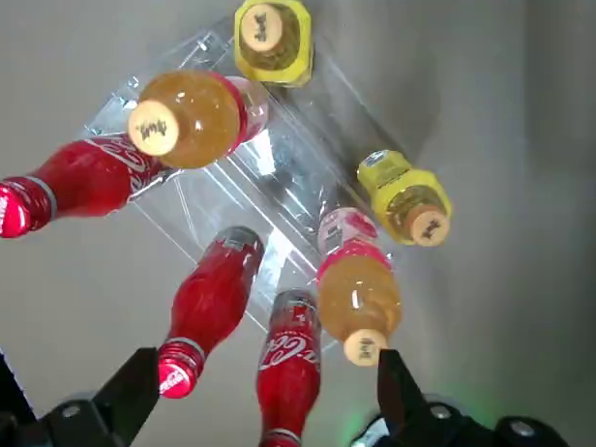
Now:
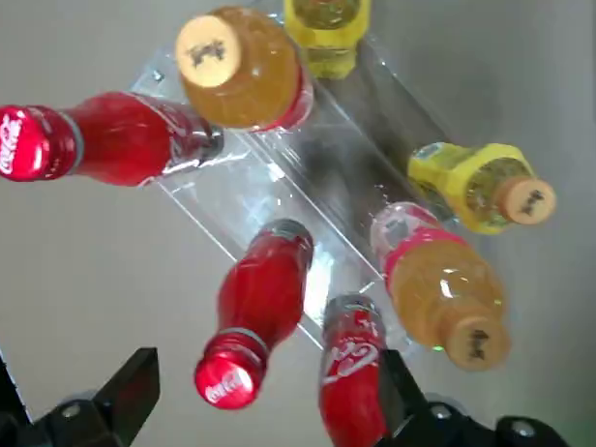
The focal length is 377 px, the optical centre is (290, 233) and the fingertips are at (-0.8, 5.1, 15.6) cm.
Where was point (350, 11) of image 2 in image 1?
[290, 56]
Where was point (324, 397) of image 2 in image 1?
[258, 381]
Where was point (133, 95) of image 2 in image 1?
[95, 143]
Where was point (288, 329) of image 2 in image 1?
[229, 330]
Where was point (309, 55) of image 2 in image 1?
[260, 82]
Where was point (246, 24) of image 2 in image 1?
[187, 95]
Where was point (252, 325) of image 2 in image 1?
[194, 334]
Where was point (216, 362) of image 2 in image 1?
[163, 365]
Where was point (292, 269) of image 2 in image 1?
[237, 278]
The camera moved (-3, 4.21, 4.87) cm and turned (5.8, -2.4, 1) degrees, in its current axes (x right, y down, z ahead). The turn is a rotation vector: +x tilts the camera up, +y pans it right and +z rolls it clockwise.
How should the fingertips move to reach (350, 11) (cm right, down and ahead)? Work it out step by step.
In image 1: (290, 56)
Lens distortion: small
With the camera's turn undone = (290, 56) rotated by (-5.8, 2.4, -1) degrees = (303, 100)
Parallax in y = 100 - 11 = 89 px
Pixels from centre = 100 - 233 = -133 px
Depth = (focal length * move down - pixels from centre * move ahead) / parallax = (377 * 4.21 - (-133) * 4.87) / 89 = (1587.17 - (-647.71)) / 89 = 2234.88 / 89 = 25.1 cm
Right of the camera: about 4.0 cm
Down from the camera: about -15.0 cm
From the fingertips = (right, down, depth) - fingertips = (4.0, -15.0, 25.1) - (-0.8, 5.1, 15.6) = (4.8, -20.1, 9.5) cm
Would closing now pinch that exact spot? no
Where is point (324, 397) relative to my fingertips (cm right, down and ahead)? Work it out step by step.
In image 1: (258, 381)
Lens distortion: small
With the camera's turn undone = (258, 381) rotated by (-5.8, 2.4, -1) degrees = (276, 427)
Parallax in x = 276 - 324 = -48 px
Pixels from centre = 276 - 290 = -14 px
Depth = (focal length * move right - pixels from centre * move ahead) / parallax = (377 * (-3) - (-14) * 4.87) / (-48) = (-1131 - (-68.18)) / (-48) = -1062.82 / (-48) = 22.1 cm
Right of the camera = (x - centre x) * depth / focal length = (324 - 290) * 22.1 / 377 = 2.0 cm
Down from the camera = (y - centre y) * depth / focal length = (397 - 233) * 22.1 / 377 = 9.6 cm
From the fingertips = (right, down, depth) - fingertips = (2.0, 9.6, 22.1) - (-0.8, 5.1, 15.6) = (2.8, 4.5, 6.5) cm
Would closing now pinch that exact spot? no
